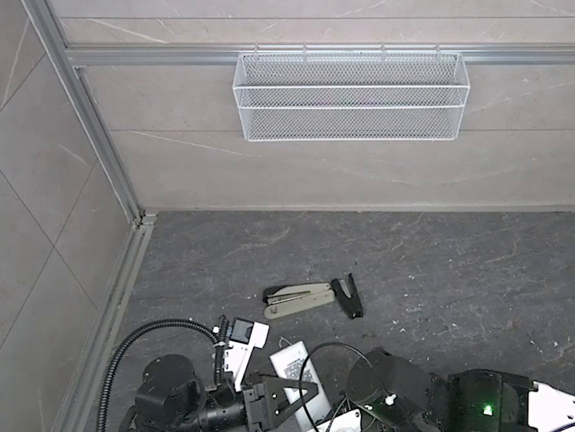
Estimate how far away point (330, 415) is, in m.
0.577
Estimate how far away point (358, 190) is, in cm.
122.5
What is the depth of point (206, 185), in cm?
120.6
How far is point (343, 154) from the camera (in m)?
1.138
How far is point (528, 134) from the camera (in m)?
1.096
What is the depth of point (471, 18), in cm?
89.3
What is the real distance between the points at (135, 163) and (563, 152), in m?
1.021
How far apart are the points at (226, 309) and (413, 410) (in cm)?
67.1
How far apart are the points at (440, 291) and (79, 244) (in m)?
0.785
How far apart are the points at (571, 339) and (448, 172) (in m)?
0.472
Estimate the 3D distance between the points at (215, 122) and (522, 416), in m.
0.887
